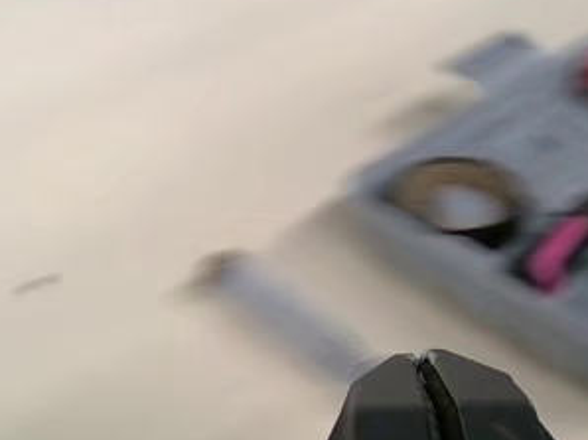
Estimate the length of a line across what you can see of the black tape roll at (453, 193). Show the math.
Actual size ≈ 4.6 cm
Endpoints: (398, 175), (523, 217)
Size in the image = √((523 - 398)² + (217 - 175)²) = 132 px
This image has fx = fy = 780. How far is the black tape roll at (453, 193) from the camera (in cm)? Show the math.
Distance from the camera = focal length × actual size / size in the image = 780 × 4.6 / 132 = 27.2 cm
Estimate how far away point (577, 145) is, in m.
0.29
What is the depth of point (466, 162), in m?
0.28
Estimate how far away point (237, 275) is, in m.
0.25
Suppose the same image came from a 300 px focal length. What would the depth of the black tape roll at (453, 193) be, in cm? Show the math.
Distance from the camera = focal length × actual size / size in the image = 300 × 4.6 / 132 = 10.5 cm
